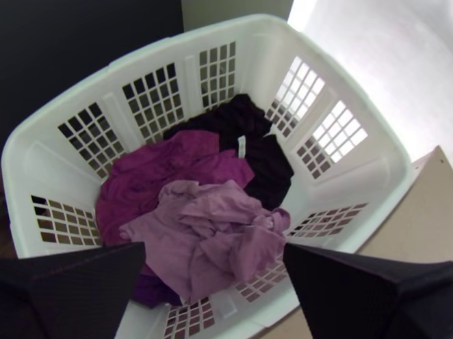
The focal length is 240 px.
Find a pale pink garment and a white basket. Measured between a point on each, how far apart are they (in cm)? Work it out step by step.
Pale pink garment: pixel (210, 234), depth ≈ 40.0 cm
White basket: pixel (246, 55), depth ≈ 42.1 cm
Offset across the image ≈ 35.5 cm
Depth offset = 42.1 − 40.0 = 2.1 cm
Distance = √(offset across the image² + depth offset²) = √(35.5² + 2.1²) = 35.6 cm
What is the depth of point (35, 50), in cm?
56.0
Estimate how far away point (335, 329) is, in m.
0.06
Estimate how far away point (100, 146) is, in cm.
41.8
